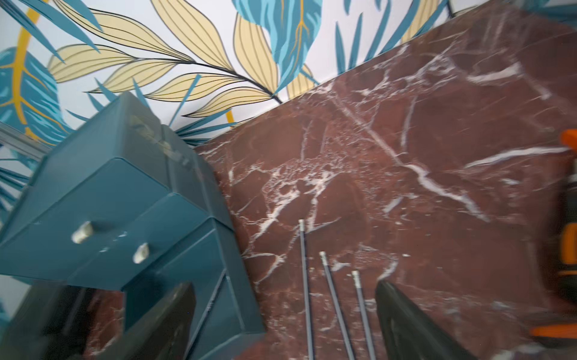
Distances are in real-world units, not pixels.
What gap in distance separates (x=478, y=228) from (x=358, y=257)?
0.142 m

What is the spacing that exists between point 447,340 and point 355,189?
0.279 meters

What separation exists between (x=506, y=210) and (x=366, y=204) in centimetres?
15.3

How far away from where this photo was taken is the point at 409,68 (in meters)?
0.419

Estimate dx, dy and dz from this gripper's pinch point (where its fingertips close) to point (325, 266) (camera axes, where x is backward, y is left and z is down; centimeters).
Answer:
(-18.9, -5.8, 6.7)

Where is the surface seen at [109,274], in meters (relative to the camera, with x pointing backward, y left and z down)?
(-0.294, 0.253, 0.132)

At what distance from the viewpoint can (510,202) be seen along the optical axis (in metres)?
0.241

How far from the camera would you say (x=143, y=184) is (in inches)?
9.60

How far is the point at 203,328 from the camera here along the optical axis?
311mm

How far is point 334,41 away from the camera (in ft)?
1.570

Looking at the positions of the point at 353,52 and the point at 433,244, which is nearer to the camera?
the point at 433,244

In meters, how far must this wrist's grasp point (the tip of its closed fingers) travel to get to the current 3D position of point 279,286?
0.229

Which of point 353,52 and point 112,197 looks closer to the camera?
point 112,197

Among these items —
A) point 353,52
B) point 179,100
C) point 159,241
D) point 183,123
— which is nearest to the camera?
point 159,241

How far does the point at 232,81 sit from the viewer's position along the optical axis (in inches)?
20.34

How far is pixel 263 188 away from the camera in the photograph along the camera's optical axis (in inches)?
16.24

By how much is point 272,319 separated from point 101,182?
0.263 m

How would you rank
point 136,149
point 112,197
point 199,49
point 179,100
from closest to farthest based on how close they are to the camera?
1. point 112,197
2. point 136,149
3. point 199,49
4. point 179,100

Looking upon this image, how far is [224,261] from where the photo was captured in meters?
0.285

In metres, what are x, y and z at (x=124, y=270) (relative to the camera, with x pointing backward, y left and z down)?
(-0.303, 0.238, 0.131)

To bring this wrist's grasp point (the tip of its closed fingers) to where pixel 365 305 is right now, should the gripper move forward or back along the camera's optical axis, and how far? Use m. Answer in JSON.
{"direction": "forward", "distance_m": 0.152}

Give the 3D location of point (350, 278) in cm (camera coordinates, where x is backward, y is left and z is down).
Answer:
(-26.8, -8.9, 12.5)

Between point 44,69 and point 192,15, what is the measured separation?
0.361m

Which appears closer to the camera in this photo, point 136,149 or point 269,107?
point 136,149

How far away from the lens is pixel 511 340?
0.620ft

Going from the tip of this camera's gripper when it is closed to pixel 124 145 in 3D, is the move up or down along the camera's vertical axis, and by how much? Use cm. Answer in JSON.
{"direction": "up", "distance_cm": 8.6}

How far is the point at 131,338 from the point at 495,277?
315 millimetres
